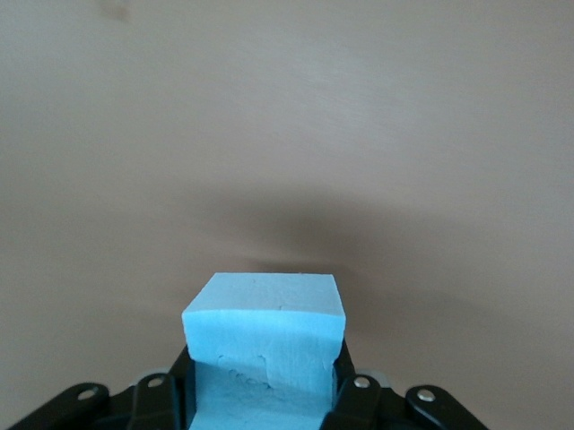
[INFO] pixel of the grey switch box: Not in the image
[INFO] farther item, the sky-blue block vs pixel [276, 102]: Pixel [276, 102]
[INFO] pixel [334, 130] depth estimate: 0.239 m
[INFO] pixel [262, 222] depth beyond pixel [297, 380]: 0.127 m
